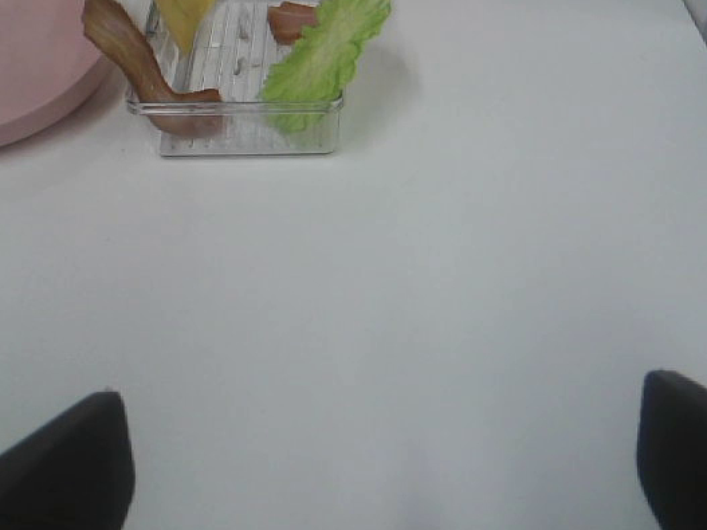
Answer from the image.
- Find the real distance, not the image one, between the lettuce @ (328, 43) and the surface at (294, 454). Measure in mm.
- The real-world distance between the lettuce @ (328, 43) and the surface at (294, 454) is approximately 259 mm.
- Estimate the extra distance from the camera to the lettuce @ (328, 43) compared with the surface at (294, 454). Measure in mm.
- Relative to the camera, the lettuce @ (328, 43) is deeper than the surface at (294, 454) by 103 mm.
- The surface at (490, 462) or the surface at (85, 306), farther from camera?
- Between the surface at (490, 462) and the surface at (85, 306), the more distant from the lens is the surface at (85, 306).
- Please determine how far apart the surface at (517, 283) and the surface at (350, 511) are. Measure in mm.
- Measured point to point, the surface at (517, 283) and the surface at (350, 511) are 158 mm apart.
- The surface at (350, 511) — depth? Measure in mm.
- Relative to the camera, the surface at (350, 511) sits at a depth of 318 mm.
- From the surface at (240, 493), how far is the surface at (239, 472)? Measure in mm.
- In the real scene, the surface at (240, 493) and the surface at (239, 472) are separated by 10 mm, point to point.
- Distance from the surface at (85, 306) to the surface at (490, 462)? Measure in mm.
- From the surface at (490, 462) to the surface at (85, 306) it is 235 mm.
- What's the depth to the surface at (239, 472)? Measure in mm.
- The distance between the lens and the surface at (239, 472) is 329 mm.
